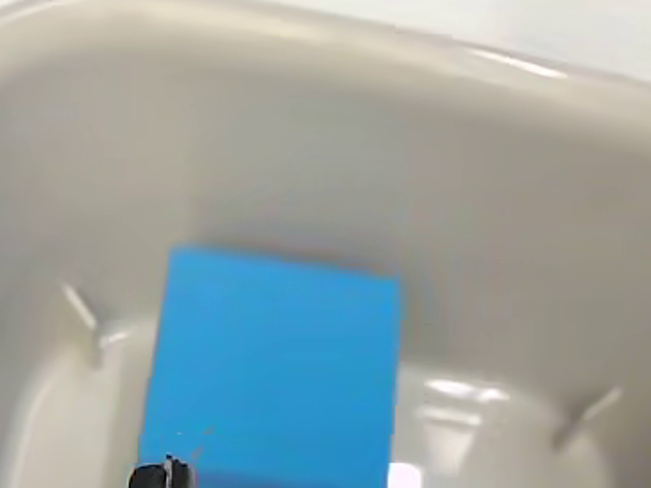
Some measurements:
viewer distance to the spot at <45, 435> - 11.2 in
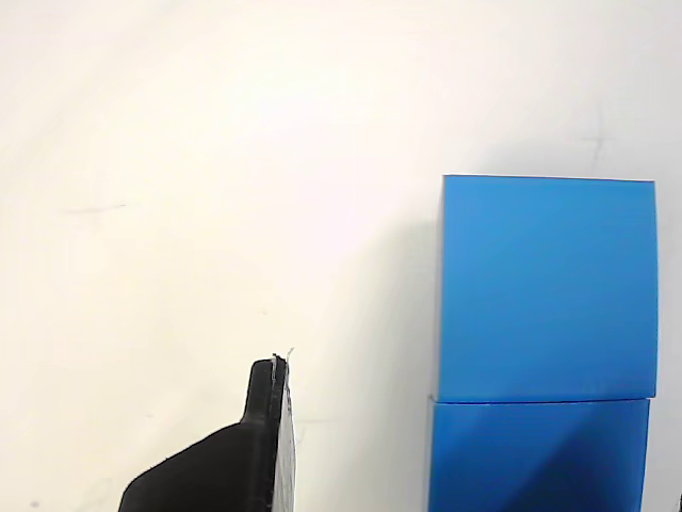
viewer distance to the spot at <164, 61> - 9.3 in
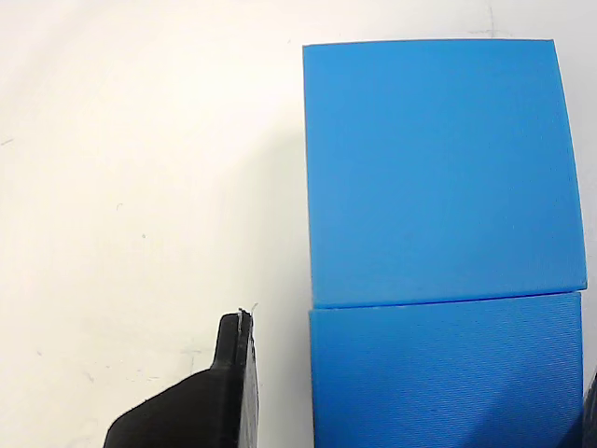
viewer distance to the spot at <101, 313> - 6.7 in
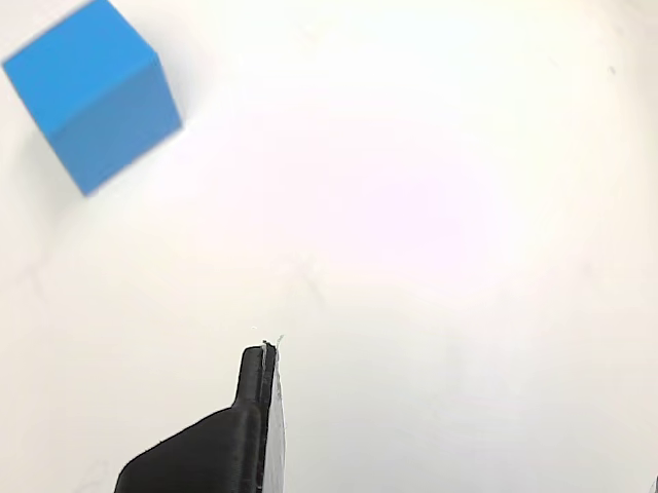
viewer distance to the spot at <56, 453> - 9.0 in
